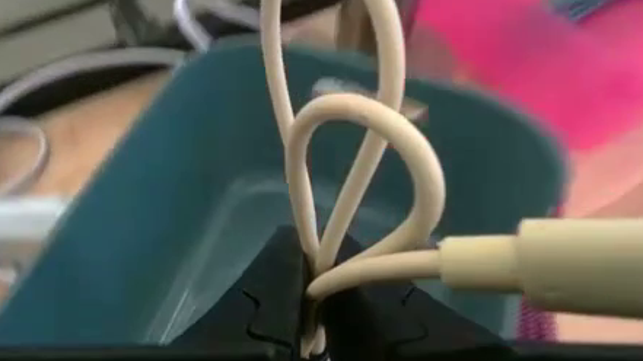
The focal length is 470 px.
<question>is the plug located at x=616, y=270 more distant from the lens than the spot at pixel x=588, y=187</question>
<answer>no</answer>
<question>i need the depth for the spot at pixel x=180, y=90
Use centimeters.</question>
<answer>Somewhere near 18.6 centimeters.</answer>
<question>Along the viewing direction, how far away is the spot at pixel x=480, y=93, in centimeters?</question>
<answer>The depth is 18.5 centimeters.</answer>
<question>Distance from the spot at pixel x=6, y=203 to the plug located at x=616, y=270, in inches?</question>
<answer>That's roughly 9.1 inches.</answer>
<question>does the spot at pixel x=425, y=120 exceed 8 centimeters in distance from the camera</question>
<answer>yes</answer>
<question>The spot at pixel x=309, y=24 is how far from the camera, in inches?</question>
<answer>11.8 inches.</answer>
